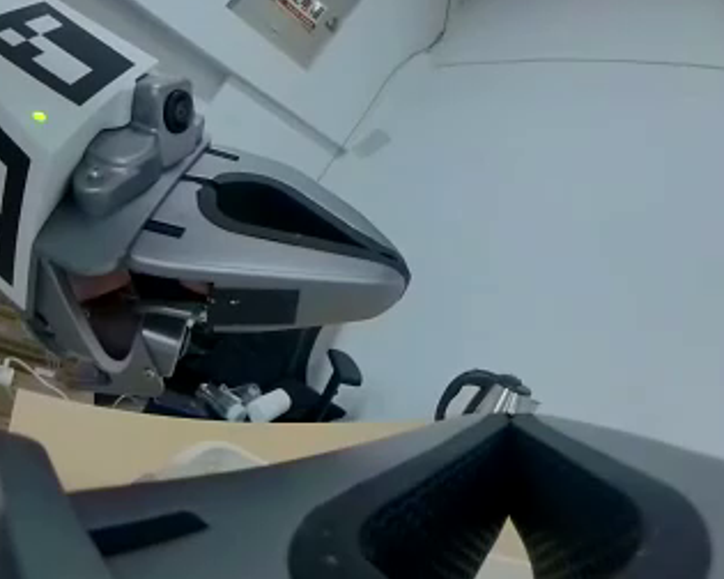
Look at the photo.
Do you think the spot at pixel x=265, y=17 or the spot at pixel x=566, y=148 is closer to the camera? Return JSON.
=> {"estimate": "spot at pixel x=566, y=148"}
Does the spot at pixel x=306, y=343 lie beyond 3 metres of the camera? Return JSON.
=> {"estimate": false}
Give me the depth of the spot at pixel x=318, y=391. In m, please. Return JSON.
=> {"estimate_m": 1.36}
Distance, the spot at pixel x=460, y=168 to the spot at pixel x=660, y=12? In m, please. Return JSON.
=> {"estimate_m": 0.98}
distance from camera to the spot at pixel x=660, y=12? In m, please. Return JSON.
=> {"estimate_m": 0.68}
